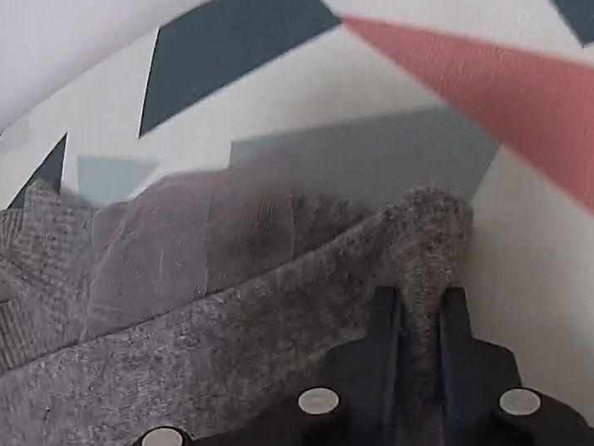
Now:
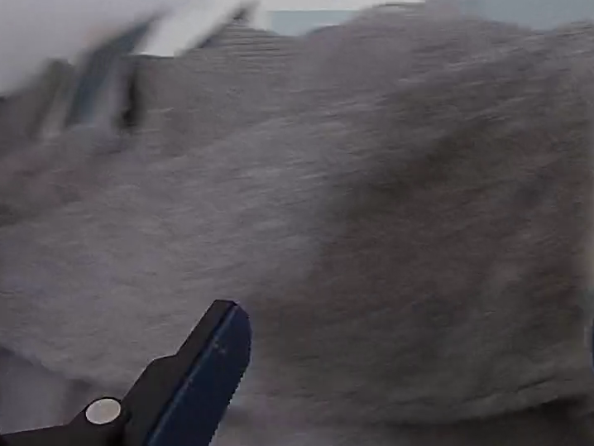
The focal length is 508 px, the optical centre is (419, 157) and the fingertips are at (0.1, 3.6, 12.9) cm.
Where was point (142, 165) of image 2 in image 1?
out of view
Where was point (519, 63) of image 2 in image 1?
[340, 281]
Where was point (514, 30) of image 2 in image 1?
[344, 209]
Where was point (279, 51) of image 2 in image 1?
[75, 237]
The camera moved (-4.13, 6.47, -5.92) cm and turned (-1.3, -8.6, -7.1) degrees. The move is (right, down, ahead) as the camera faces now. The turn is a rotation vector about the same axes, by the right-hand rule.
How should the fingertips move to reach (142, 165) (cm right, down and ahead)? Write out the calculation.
Same point in image 1: out of view, so can't triangulate
Depth by eye ~ 24.0 cm
Right of the camera ~ -14.7 cm
Down from the camera ~ 0.4 cm
From the fingertips = (right, down, depth) - fingertips = (-14.7, 0.4, 24.0) - (0.1, 3.6, 12.9) = (-14.8, -3.2, 11.1) cm
Would closing now pinch that exact spot? no
